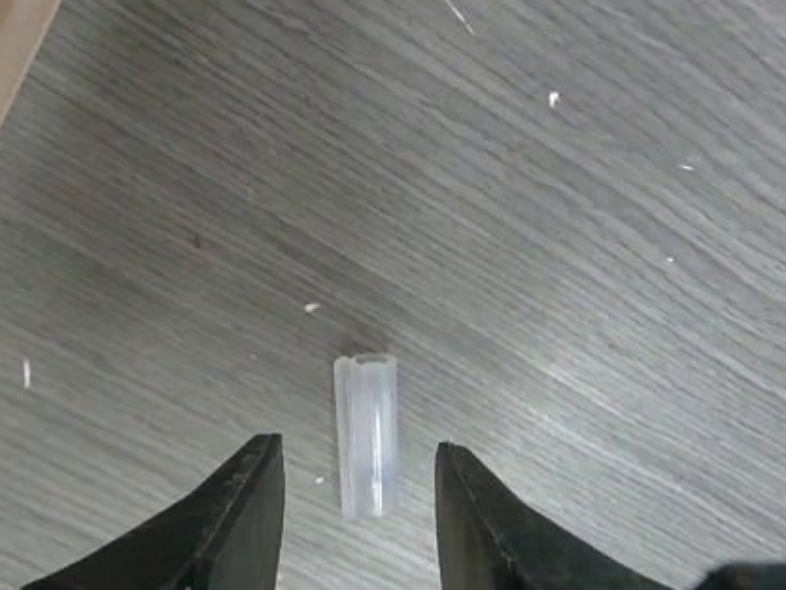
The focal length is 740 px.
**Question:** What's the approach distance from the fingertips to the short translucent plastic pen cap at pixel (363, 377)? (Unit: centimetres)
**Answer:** 3.2 cm.

